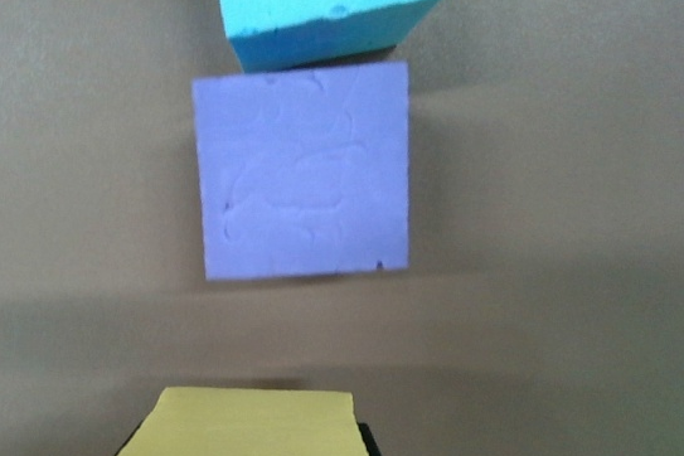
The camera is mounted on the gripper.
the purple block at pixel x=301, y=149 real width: 6.0 centimetres
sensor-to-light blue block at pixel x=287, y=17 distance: 13.4 centimetres
